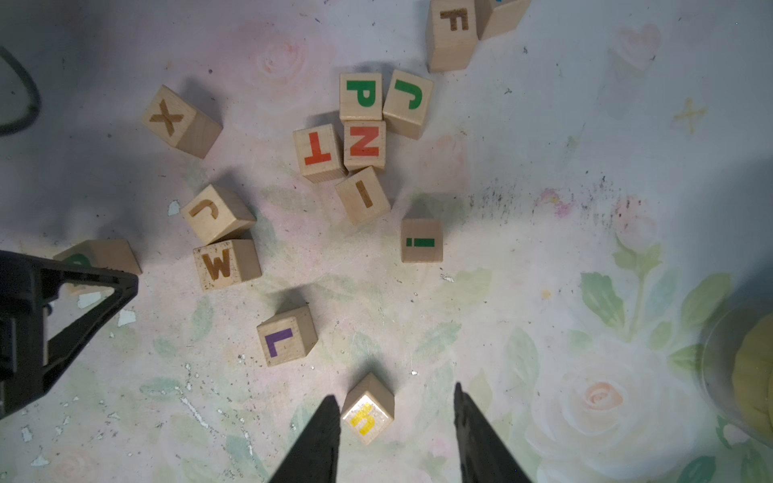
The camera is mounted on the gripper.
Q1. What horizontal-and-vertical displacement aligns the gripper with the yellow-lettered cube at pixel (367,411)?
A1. 17 mm to the left, 101 mm down

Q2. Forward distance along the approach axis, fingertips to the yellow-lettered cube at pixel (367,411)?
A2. 66 mm

